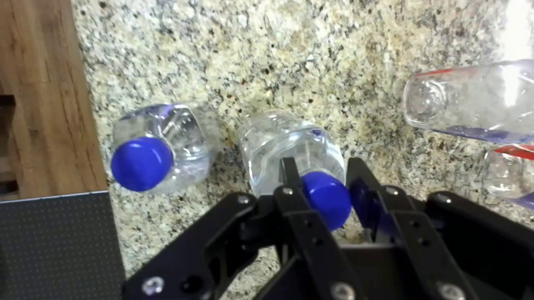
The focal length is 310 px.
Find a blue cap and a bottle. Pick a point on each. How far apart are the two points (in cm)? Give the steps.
Blue cap: at (142, 161), depth ≈ 17.4 cm
Bottle: at (469, 102), depth ≈ 24.6 cm
Gap across the image ≈ 23.8 cm
Depth gap = 24.6 − 17.4 = 7.2 cm
Straight-line distance = √(gap across the image² + depth gap²) = √(23.8² + 7.2²) = 24.9 cm
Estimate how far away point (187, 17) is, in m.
0.324
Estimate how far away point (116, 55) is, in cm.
32.6
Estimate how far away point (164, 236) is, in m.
0.368
